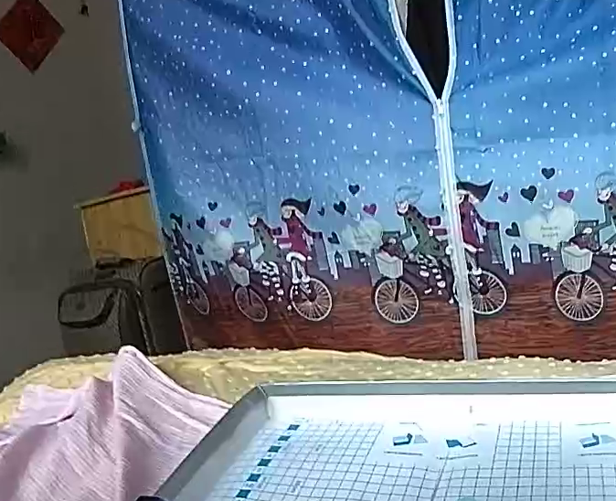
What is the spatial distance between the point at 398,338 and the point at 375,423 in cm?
71.3

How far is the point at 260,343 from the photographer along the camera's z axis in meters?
1.307

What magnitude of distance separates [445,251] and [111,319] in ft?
2.868

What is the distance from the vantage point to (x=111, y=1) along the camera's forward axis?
2.723 m

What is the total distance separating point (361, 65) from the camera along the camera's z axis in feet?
3.509

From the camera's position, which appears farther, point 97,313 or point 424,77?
point 97,313

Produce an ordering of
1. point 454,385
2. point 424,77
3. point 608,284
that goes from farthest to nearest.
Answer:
1. point 424,77
2. point 608,284
3. point 454,385

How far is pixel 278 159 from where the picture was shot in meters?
1.184

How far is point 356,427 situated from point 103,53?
9.091 feet

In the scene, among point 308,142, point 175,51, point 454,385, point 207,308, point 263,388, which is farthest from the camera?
point 207,308

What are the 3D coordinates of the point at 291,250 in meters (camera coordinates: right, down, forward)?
(-0.037, 0.001, 1.216)

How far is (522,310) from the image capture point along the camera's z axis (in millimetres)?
1008

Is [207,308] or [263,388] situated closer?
[263,388]

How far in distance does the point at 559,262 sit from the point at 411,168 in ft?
1.075

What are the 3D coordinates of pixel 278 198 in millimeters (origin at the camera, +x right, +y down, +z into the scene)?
(-65, -111, 1203)

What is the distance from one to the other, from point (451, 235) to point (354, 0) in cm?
50.6

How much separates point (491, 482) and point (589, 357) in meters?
0.748

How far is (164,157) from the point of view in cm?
134.0

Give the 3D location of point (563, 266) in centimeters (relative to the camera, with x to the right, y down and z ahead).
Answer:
(46.1, 2.0, 94.9)

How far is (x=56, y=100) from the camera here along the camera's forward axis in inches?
95.98

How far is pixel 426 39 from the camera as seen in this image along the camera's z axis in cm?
102.4

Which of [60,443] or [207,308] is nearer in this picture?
[60,443]

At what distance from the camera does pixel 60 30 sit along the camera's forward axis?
2459 mm
